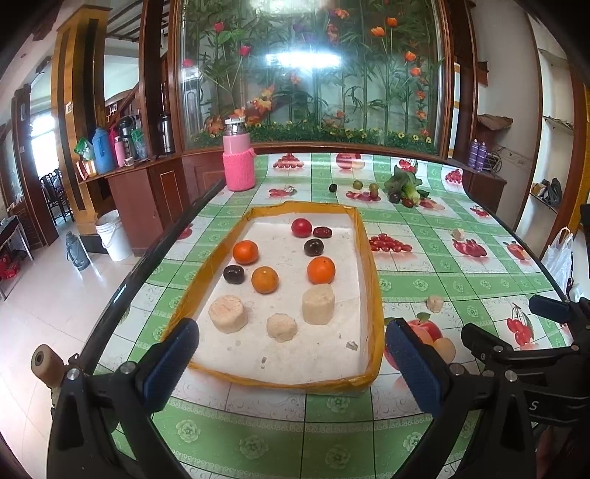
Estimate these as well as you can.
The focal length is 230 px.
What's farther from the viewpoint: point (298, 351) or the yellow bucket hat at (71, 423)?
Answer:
no yellow bucket hat in view
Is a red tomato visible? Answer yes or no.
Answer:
yes
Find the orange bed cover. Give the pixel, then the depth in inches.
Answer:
orange bed cover not visible
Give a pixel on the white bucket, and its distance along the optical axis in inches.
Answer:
(112, 239), 54.9 inches
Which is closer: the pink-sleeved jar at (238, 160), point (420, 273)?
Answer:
point (420, 273)
